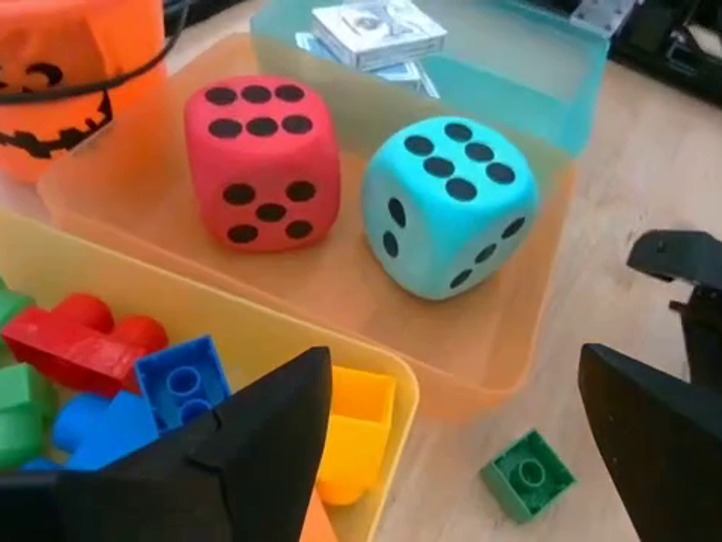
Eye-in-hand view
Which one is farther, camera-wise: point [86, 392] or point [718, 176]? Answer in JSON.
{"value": "point [718, 176]"}
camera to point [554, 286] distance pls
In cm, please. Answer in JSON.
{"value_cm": 32.6}
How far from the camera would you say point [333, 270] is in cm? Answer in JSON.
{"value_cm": 31.6}
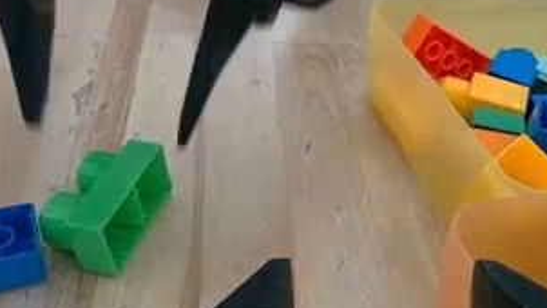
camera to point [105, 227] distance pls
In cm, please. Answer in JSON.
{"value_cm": 28.1}
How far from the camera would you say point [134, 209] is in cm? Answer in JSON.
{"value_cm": 28.7}
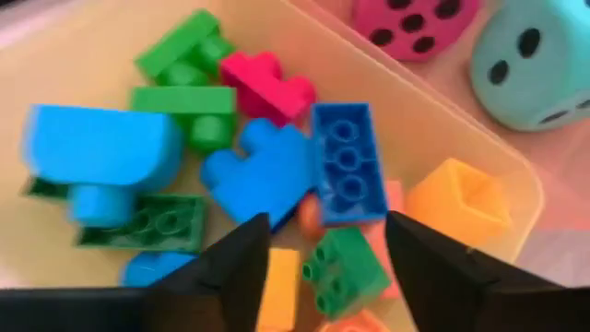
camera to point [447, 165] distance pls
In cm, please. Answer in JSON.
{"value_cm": 15.3}
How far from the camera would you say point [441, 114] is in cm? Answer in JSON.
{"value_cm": 15.7}
